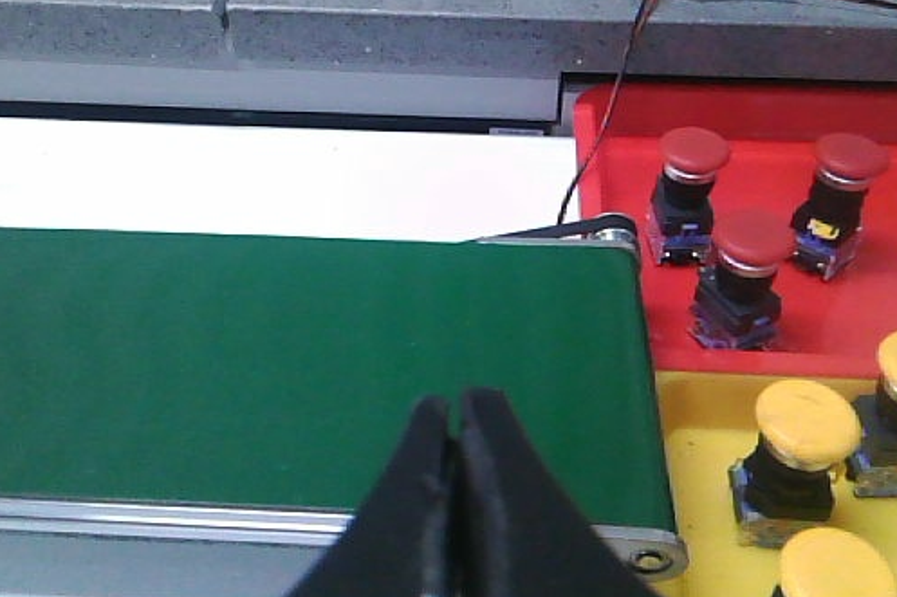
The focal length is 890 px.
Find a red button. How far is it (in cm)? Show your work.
Position in the image: (849, 156)
Opposite edges: (816, 157), (888, 157)
Size in pixels = 888 - 816 = 72 px
Real size ≈ 3.6 cm
Distance = focal length × real size / size in pixels = 890 × 3.6 / 72 = 44.5 cm
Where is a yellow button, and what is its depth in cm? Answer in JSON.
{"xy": [838, 583], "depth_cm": 28.9}
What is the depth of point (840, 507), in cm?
39.4
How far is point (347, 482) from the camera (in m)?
0.329
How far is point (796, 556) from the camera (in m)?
0.297
